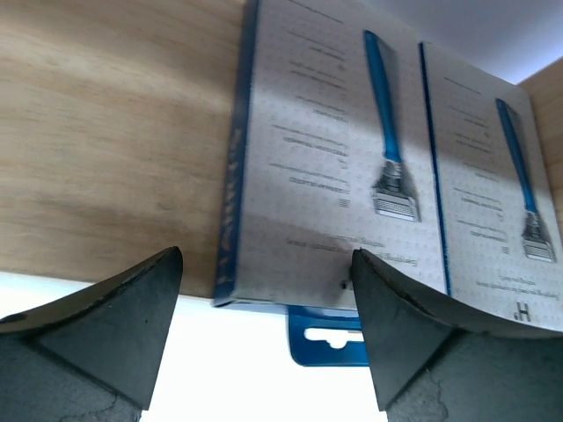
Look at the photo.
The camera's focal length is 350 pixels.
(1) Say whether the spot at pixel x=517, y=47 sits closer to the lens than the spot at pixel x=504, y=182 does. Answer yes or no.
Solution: No
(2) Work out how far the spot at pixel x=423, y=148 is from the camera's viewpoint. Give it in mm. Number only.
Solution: 196
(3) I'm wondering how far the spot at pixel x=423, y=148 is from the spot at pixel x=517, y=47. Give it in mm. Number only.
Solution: 171
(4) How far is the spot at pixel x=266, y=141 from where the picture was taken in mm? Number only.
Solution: 152
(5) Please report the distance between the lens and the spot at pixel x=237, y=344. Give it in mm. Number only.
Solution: 195
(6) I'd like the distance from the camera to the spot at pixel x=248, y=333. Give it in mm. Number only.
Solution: 198
